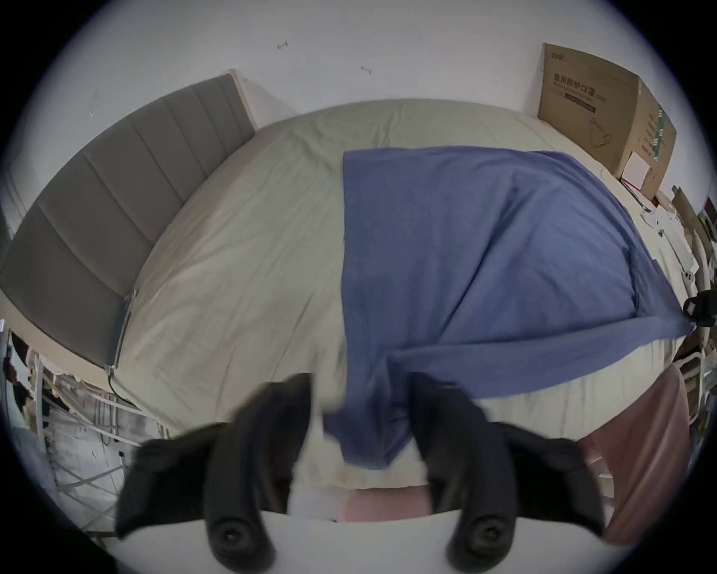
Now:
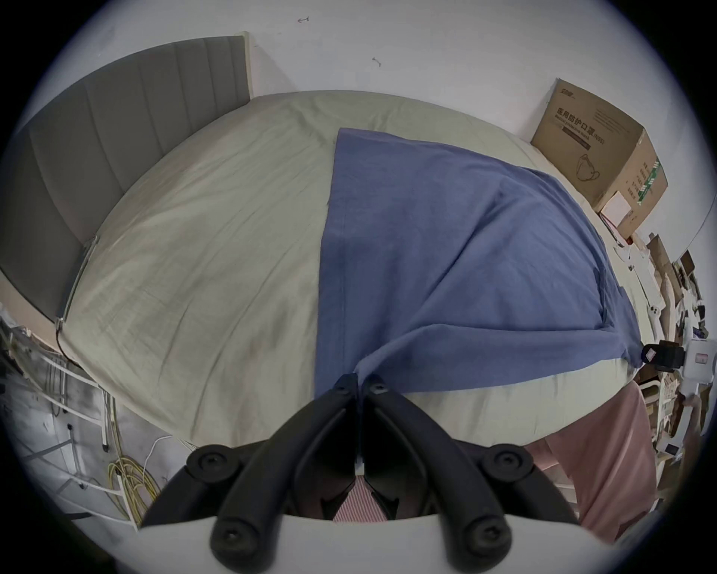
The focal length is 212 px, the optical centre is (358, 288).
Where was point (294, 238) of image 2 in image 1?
[316, 281]
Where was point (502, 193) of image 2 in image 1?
[516, 187]
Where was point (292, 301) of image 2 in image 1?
[322, 341]
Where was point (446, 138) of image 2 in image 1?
[451, 137]
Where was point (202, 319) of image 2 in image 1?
[246, 364]
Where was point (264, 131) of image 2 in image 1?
[273, 168]
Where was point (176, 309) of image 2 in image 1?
[223, 357]
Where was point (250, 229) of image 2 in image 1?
[276, 276]
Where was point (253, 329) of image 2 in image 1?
[291, 369]
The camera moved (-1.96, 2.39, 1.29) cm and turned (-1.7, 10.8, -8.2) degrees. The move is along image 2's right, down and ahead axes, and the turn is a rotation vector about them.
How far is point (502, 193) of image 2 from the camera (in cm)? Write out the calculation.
Match in image 1: (516, 187)
Lens distortion: too large to triangulate
Estimated depth ≈ 27.2 cm
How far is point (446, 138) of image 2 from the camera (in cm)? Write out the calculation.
Match in image 1: (451, 137)
Lens distortion: too large to triangulate
Estimated depth ≈ 39.3 cm
